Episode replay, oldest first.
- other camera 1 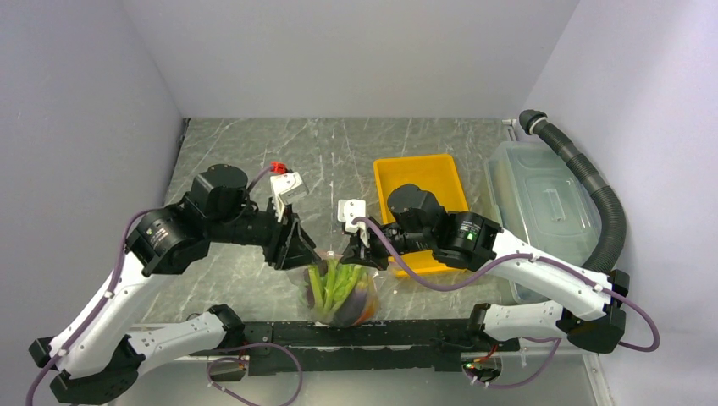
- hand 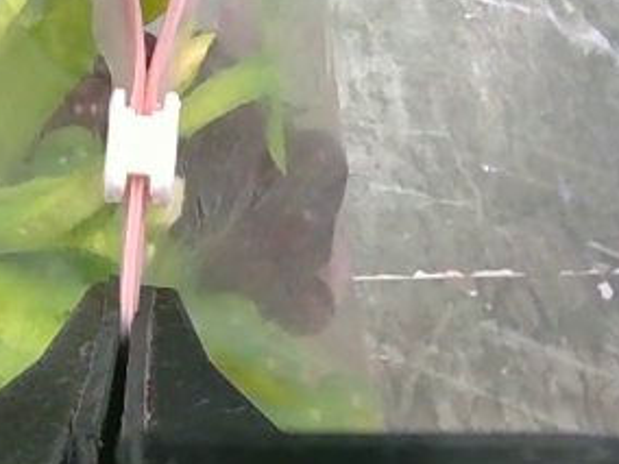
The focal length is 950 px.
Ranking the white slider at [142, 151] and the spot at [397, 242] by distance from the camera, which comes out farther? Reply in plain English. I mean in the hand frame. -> the spot at [397, 242]
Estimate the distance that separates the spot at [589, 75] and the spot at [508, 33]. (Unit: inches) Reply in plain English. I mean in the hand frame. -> I get 1.7 inches.
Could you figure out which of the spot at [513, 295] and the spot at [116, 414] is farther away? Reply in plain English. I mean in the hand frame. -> The spot at [513, 295], it's more distant.
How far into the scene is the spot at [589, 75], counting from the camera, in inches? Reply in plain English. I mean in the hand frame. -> The camera is 18.5 inches from the spot at [589, 75].
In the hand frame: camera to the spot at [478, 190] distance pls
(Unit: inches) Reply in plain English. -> 17.8 inches from the camera.
